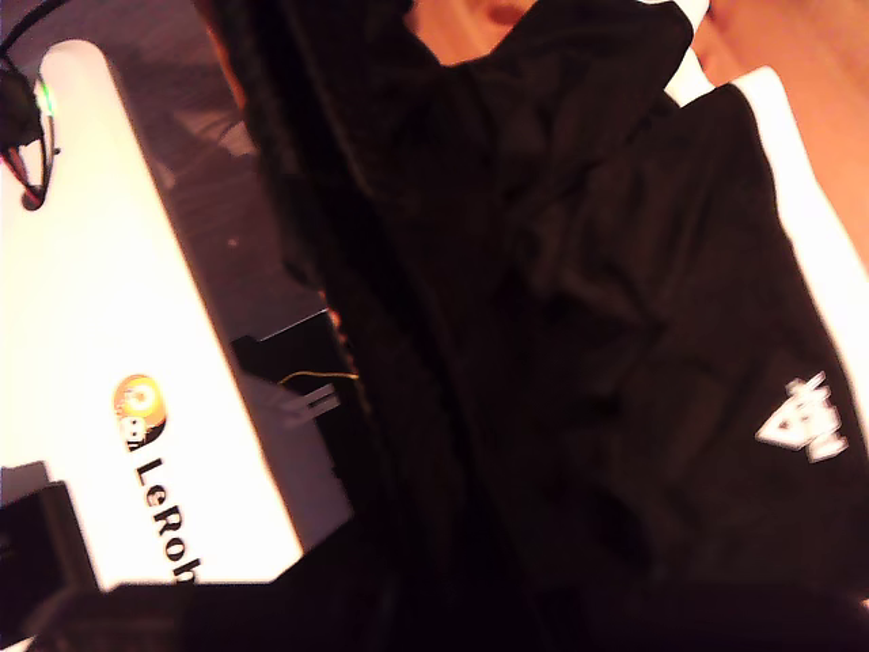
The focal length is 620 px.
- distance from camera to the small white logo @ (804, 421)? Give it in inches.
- 13 inches
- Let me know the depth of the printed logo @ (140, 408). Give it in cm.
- 41 centimetres
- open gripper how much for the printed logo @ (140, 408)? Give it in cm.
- 3 centimetres
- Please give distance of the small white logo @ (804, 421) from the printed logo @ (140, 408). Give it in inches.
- 16 inches
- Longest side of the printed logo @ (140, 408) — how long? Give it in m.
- 0.05 metres
